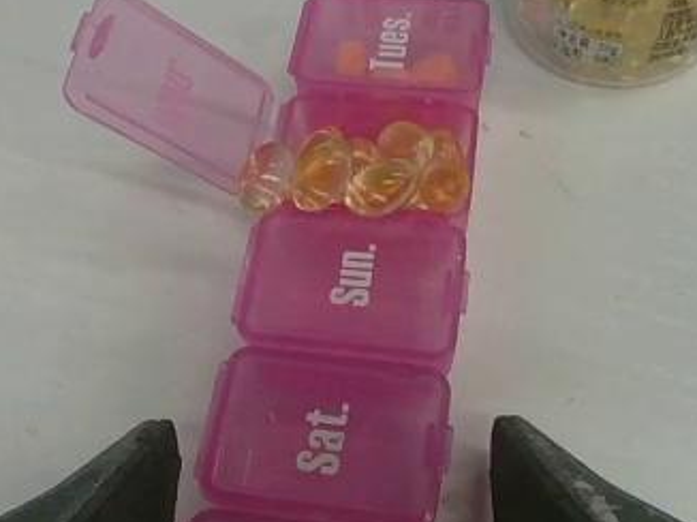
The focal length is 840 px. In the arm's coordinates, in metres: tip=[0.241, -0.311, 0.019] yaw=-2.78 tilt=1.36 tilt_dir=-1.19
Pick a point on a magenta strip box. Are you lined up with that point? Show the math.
Magenta strip box: pixel (328, 439)
Going straight down, the gripper lands at: (331, 435)
Offset right in the image ≈ 0.000 m
Offset up in the image ≈ -0.005 m
Image right, in the arm's axes = (cos(yaw), sin(yaw)) = (cos(-2.78), sin(-2.78)) = (-0.935, -0.354)
Image up, in the arm's axes = (-sin(yaw), cos(yaw)) = (0.354, -0.935)
Move = offset right × image right + offset up × image up = 0.000 × (-0.935, -0.354) + (-0.005) × (0.354, -0.935) = (-0.002, 0.005) m
Goal = tip + move = (0.241, -0.311) + (-0.002, 0.005) = (0.239, -0.306) m
Distance to move = √((-0.002)² + 0.005²) = 0.005 m
Lined up (within 0.02 m)? 0.005 < 0.02, so yes
